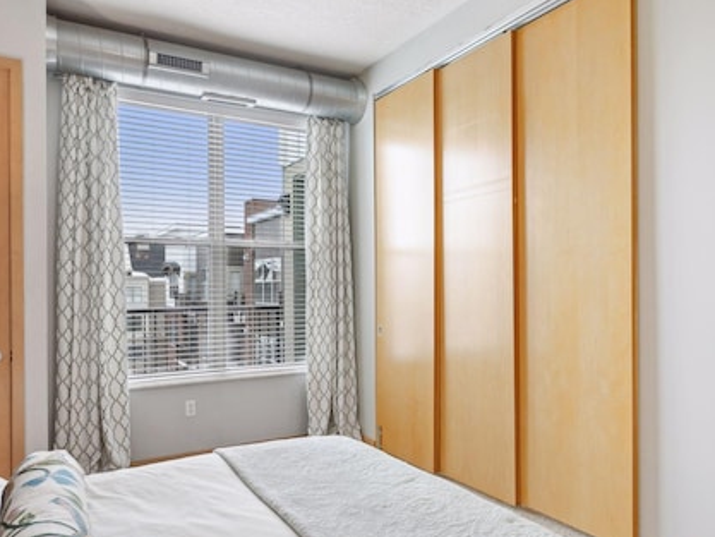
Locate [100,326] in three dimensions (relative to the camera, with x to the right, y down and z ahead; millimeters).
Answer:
(-1620, 368, 3413)

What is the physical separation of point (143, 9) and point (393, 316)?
2512 mm

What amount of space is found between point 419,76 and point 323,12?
2.45 ft

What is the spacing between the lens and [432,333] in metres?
3.63

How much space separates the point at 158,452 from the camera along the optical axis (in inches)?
147

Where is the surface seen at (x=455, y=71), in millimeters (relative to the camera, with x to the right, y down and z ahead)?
(583, -1189, 3513)

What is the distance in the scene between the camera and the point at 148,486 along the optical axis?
1699 mm

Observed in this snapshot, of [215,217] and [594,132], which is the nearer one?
[594,132]

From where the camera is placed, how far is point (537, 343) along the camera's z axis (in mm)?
2973

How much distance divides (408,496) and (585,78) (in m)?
2.14

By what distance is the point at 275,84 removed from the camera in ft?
12.9

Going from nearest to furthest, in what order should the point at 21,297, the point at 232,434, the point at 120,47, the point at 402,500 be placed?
the point at 402,500, the point at 21,297, the point at 120,47, the point at 232,434

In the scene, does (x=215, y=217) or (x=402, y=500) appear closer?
(x=402, y=500)

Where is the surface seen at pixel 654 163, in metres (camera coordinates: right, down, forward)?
(1.26, -0.44, 2.52)

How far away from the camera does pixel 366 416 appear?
4.36 metres

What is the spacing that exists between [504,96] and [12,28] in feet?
8.52

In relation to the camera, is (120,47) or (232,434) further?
(232,434)

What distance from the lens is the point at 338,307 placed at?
14.4 feet

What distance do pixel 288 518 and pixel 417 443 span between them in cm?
240

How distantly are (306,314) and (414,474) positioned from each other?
2.63m

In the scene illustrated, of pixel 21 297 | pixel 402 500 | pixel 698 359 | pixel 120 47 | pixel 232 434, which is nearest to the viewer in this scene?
pixel 402 500

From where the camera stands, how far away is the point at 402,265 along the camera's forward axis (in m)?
3.93

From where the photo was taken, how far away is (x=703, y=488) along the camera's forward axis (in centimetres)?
230
